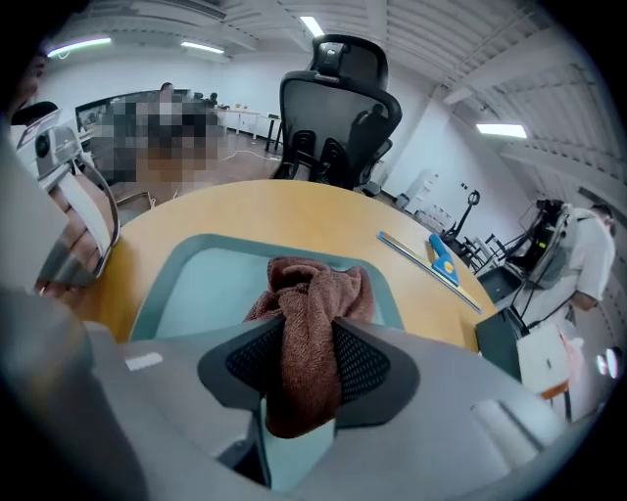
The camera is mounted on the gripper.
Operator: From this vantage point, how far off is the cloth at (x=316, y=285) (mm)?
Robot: 111 mm
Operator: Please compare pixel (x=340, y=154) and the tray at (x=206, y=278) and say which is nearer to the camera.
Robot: The tray at (x=206, y=278)
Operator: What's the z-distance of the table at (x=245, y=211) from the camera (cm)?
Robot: 20.8 cm
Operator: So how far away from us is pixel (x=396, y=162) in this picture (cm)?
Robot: 286.3 cm
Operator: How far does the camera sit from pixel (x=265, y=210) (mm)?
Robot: 225 mm
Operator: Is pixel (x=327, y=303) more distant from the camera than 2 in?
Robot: Yes
